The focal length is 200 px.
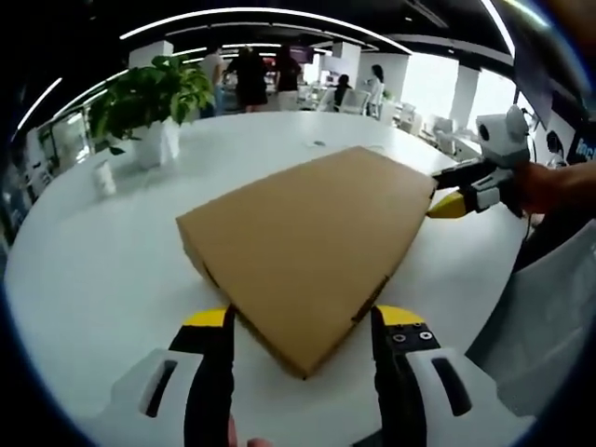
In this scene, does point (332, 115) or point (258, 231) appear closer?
point (258, 231)

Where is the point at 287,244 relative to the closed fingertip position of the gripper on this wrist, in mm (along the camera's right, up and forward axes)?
(-9, 36, 10)

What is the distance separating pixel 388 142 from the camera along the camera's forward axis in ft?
2.260

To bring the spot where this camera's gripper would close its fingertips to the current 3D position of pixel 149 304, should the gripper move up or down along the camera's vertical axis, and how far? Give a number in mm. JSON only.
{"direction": "down", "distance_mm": 46}

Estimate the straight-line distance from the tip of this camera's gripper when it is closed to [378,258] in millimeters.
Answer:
61

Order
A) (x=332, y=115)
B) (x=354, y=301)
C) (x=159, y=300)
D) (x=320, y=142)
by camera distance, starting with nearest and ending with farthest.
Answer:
(x=354, y=301)
(x=159, y=300)
(x=320, y=142)
(x=332, y=115)

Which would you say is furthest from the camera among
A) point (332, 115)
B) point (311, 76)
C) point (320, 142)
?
point (311, 76)

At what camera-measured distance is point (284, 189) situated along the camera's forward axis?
181 millimetres

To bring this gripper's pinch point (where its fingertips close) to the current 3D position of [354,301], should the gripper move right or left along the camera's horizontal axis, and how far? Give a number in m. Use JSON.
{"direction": "right", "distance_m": 0.032}

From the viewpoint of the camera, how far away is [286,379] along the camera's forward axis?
136mm

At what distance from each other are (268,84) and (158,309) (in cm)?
323.2

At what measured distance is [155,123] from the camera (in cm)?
32.2

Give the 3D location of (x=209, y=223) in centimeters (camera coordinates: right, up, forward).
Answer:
(-7.4, -0.1, 14.0)

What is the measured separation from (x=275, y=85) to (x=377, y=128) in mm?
2359

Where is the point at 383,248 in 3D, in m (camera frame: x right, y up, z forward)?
(0.059, -0.019, 0.140)

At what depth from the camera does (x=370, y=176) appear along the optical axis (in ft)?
0.716

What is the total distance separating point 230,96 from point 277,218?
312.8 cm

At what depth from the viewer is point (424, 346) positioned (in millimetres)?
61

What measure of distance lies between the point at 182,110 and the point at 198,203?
0.214 meters

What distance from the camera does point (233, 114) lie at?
2.601m

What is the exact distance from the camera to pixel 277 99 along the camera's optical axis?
247.6 centimetres

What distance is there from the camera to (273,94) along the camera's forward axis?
2.465 meters

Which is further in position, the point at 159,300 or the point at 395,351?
the point at 159,300

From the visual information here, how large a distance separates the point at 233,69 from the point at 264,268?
300.0 centimetres

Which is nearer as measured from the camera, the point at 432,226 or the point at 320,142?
the point at 432,226

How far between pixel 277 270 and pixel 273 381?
0.114 meters

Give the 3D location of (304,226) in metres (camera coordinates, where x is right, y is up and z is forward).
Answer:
(0.000, -0.003, 0.148)
